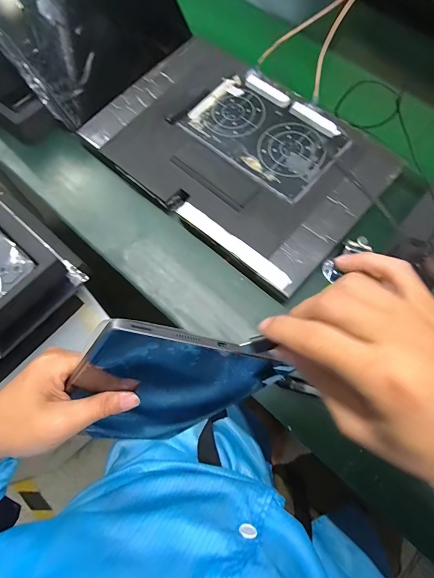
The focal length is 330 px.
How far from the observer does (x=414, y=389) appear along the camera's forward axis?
15.7 cm

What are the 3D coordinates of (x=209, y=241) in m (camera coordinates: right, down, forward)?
(-0.009, -0.062, 0.433)

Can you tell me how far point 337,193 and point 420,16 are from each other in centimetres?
48.0

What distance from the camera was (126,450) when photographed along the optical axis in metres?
0.525

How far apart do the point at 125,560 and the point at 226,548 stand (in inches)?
3.89

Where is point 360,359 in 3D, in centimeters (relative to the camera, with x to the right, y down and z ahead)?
(7.2, 3.5, 16.8)

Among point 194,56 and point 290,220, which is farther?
point 194,56

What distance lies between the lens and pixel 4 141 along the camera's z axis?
1.642ft

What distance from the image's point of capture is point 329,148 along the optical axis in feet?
1.477

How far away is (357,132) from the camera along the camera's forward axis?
18.15 inches

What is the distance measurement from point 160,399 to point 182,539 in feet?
0.545

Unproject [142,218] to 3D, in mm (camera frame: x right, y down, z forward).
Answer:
(-107, -100, 476)

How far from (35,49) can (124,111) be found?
126 mm

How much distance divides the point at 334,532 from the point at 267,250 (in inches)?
17.96

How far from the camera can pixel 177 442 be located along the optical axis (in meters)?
0.518

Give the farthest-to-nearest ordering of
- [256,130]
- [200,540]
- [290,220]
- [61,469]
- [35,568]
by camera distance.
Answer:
[61,469] > [256,130] > [290,220] > [200,540] > [35,568]

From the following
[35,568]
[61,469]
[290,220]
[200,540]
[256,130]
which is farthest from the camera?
[61,469]

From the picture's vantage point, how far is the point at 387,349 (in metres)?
0.163

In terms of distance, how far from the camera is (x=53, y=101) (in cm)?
47.4

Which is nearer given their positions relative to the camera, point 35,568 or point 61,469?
point 35,568

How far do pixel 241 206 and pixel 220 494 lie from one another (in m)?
0.358

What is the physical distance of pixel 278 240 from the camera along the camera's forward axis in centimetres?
41.8

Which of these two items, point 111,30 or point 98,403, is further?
point 111,30
